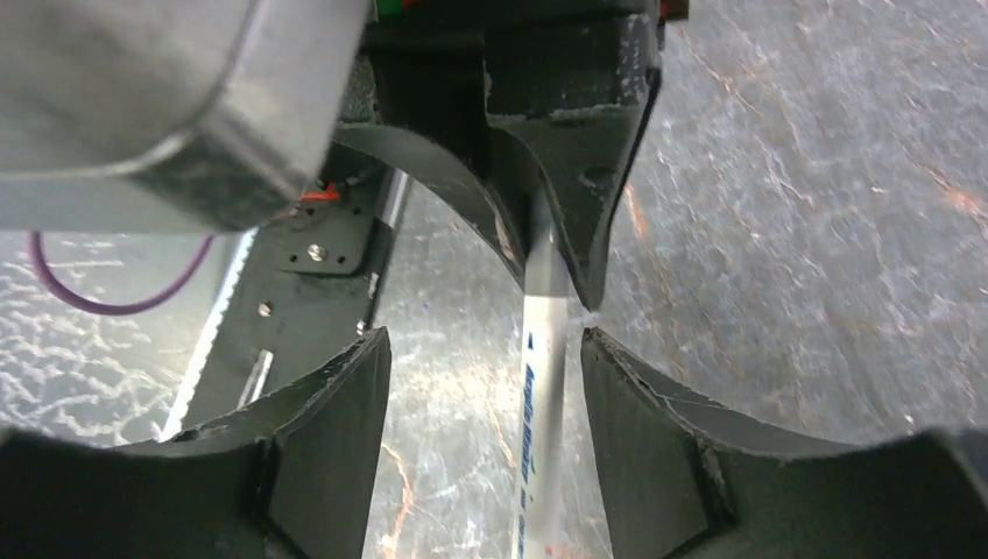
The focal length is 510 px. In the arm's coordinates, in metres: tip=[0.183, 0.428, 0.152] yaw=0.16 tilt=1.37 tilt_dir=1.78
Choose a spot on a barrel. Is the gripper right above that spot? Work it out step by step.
Barrel: pixel (542, 397)
Spot straight below the gripper: (486, 337)
Gap right in the image ~ 0.015 m
Gap up in the image ~ -0.016 m
Image right, in the arm's axes = (cos(yaw), sin(yaw)) = (cos(0.16), sin(0.16)) = (0.987, 0.159)
Image up, in the arm's axes = (-sin(yaw), cos(yaw)) = (-0.159, 0.987)
Move = gap right * image right + gap up * image up = 0.015 * (0.987, 0.159) + (-0.016) * (-0.159, 0.987) = (0.017, -0.013) m
Goal = tip + move = (0.183, 0.428) + (0.017, -0.013) = (0.200, 0.415) m
Length of the move = sqrt(0.017**2 + (-0.013)**2) = 0.021 m
Lined up (within 0.02 m)? 0.021 >= 0.02, so no
